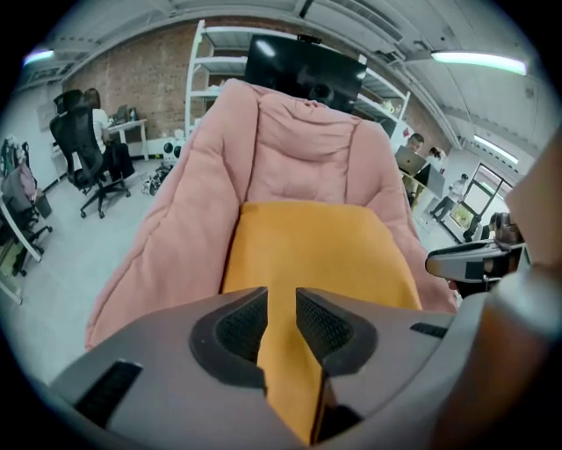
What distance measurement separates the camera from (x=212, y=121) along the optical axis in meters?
0.259

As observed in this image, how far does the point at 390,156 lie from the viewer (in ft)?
1.166

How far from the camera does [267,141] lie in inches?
15.45

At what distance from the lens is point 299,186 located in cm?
43.5

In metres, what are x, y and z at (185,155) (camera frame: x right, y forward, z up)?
(-0.206, 0.225, 0.146)

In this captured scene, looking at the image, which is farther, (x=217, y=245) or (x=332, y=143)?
(x=332, y=143)

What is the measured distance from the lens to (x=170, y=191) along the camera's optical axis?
190 mm

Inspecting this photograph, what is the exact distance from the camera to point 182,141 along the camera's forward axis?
137.6cm

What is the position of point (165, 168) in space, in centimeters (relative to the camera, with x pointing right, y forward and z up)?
(-133.3, 114.8, 63.1)

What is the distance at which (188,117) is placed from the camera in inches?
44.20

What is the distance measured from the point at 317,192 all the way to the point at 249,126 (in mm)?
309

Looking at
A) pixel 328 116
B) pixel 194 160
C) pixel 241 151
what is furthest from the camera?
pixel 328 116

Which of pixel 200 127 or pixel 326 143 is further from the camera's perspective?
pixel 326 143

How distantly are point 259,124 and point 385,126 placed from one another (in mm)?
2619

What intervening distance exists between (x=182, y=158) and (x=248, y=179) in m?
0.203

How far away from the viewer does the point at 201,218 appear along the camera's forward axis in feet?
0.651

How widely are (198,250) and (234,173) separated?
0.788 ft
